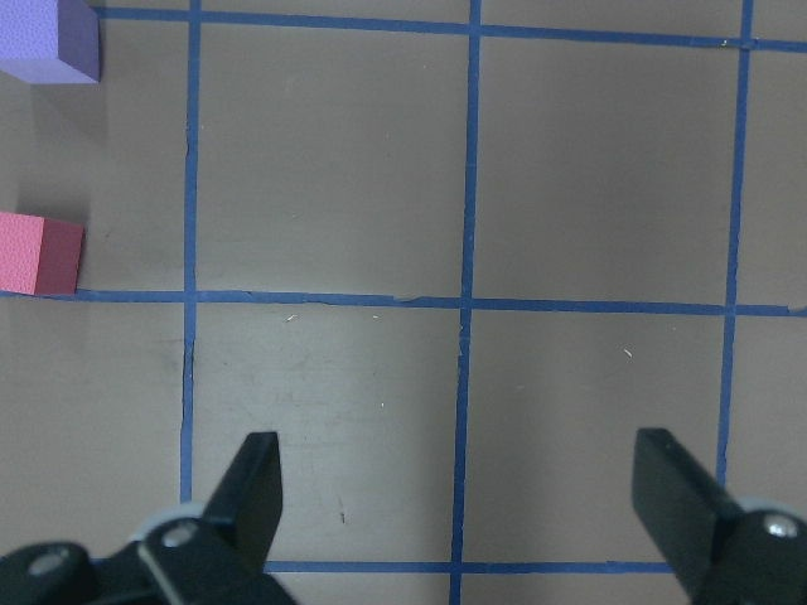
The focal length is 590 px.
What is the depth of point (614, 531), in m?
0.536
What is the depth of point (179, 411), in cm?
51.3
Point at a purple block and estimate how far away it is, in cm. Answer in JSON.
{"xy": [48, 37], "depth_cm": 43.9}
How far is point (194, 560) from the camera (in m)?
0.092
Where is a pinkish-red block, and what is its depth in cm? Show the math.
Location: (40, 248)
Opposite edges: (32, 294), (42, 218)
Apparent size = sqrt((42 - 32)**2 + (294 - 218)**2) = 77 px
True size ~ 5.8 cm
Distance = focal length * true size / apparent size = 590 * 5.8 / 77 = 44.4 cm
